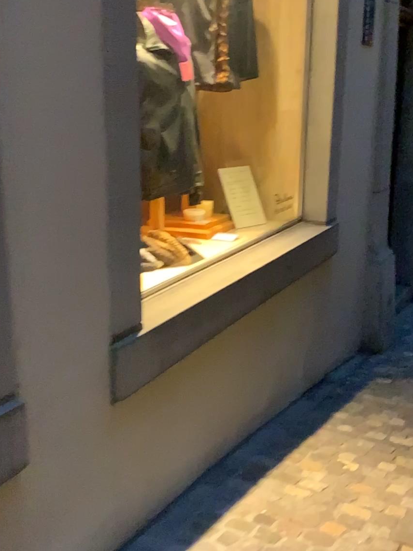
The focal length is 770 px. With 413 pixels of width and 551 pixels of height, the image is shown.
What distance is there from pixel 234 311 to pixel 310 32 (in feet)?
5.66

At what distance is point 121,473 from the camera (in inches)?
96.0

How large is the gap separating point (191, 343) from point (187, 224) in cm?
111

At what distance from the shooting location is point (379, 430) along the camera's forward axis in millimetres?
3717

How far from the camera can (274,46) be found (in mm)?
4158

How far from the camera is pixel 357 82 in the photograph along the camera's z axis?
4346mm

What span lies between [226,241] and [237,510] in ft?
4.33

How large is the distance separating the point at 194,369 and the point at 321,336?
5.58 ft

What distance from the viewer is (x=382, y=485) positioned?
3.09 m

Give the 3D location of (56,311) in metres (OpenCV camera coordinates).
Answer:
(-0.39, 0.09, 2.01)

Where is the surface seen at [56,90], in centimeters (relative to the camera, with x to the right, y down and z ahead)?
(-37, -46, 190)

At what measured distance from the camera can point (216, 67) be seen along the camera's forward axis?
3711 mm

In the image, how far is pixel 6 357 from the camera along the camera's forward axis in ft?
5.92

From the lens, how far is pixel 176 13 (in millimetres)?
3652

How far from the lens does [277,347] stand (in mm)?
3728

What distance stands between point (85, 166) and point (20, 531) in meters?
0.97

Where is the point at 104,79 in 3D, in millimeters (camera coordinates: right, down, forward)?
(-276, -528, 2075)
